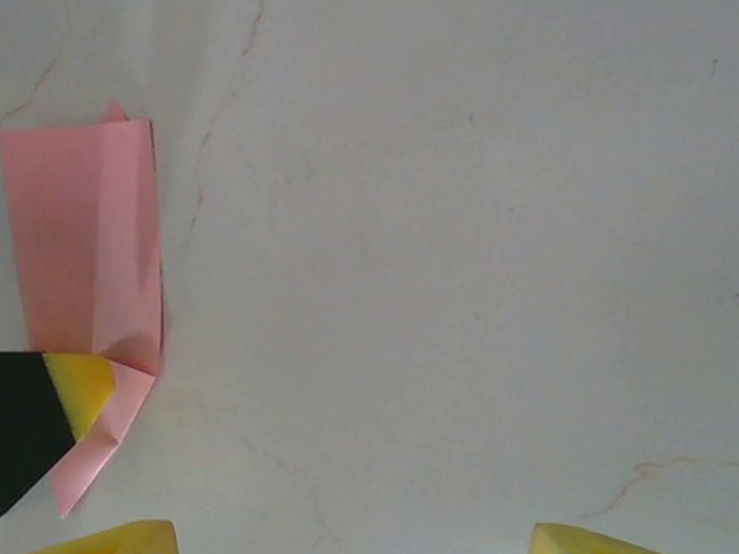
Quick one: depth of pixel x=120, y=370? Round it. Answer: 28 centimetres
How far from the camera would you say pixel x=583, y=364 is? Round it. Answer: 15 centimetres
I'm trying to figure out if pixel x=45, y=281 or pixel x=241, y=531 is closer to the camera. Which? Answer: Pixel x=241, y=531
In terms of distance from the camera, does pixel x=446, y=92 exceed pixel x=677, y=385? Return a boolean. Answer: True
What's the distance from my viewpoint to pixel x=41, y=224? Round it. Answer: 30 centimetres
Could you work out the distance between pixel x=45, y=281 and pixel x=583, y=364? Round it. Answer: 26 centimetres
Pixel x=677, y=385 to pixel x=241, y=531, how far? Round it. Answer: 17 centimetres
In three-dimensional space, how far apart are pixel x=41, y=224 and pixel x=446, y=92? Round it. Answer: 22 centimetres
